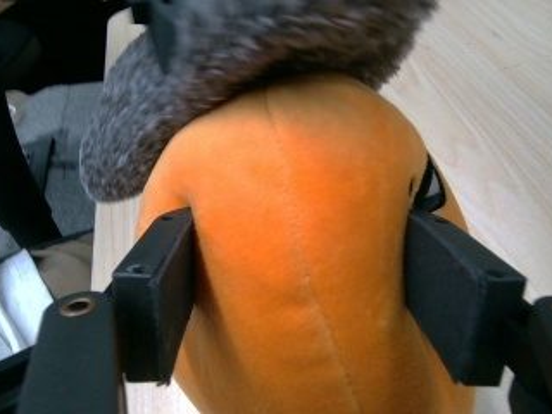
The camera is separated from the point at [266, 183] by 8.9 cm.
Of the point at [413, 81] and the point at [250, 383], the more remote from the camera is the point at [413, 81].
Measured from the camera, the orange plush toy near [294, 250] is 7.7 cm away.
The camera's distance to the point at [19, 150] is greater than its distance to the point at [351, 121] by 32.3 cm.
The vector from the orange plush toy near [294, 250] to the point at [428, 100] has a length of 25.2 cm.
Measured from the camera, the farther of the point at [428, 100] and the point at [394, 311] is the point at [428, 100].
